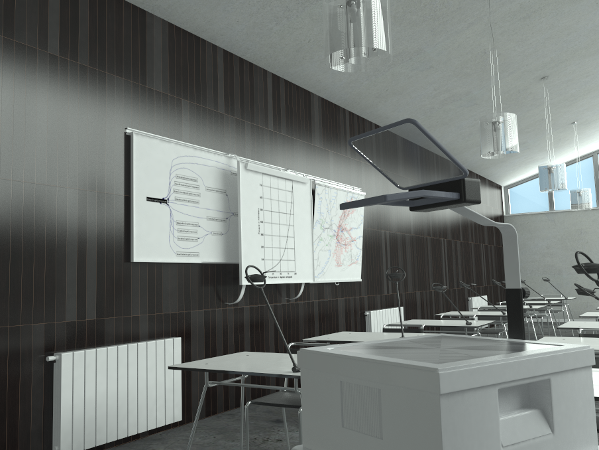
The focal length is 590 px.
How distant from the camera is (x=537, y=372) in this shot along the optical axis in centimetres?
133

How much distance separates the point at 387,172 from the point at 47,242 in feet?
9.29

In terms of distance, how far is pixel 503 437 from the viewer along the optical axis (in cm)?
127

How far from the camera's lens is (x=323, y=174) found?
268 inches

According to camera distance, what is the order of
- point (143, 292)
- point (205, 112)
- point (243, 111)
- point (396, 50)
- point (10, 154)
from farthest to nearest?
point (396, 50) > point (243, 111) > point (205, 112) > point (143, 292) > point (10, 154)

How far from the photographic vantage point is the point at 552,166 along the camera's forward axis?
7897 mm

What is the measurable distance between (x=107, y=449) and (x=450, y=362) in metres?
3.48

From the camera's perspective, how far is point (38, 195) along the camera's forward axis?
3.74 m

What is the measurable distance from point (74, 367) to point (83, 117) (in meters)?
1.68

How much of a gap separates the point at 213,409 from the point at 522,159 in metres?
9.54

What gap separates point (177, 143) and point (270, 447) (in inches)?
95.9

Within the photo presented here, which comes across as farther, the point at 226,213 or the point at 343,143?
the point at 343,143

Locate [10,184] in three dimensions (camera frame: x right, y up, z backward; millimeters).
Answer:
(-1739, 241, -3594)

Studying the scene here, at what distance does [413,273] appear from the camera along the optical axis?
29.2 ft

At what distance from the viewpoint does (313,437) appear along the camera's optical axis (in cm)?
152

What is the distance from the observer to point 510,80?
8014 millimetres

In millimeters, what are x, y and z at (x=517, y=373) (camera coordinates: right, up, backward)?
(482, -328, -1285)

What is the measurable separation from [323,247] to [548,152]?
7.84m

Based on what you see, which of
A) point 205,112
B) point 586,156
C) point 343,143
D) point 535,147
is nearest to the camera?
point 205,112

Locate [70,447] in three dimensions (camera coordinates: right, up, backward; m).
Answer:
(-1.44, -1.39, -3.72)

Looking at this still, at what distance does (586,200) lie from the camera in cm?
1033

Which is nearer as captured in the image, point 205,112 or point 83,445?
point 83,445

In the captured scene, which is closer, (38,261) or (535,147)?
(38,261)
